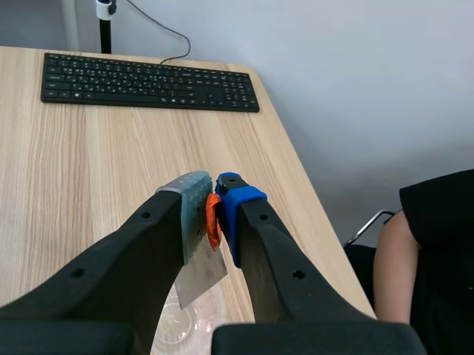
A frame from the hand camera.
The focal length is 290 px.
[request] Whats the length of the keyboard
[reply] 16 in
[request] The keyboard is how far from the camera?
[reply] 21 in
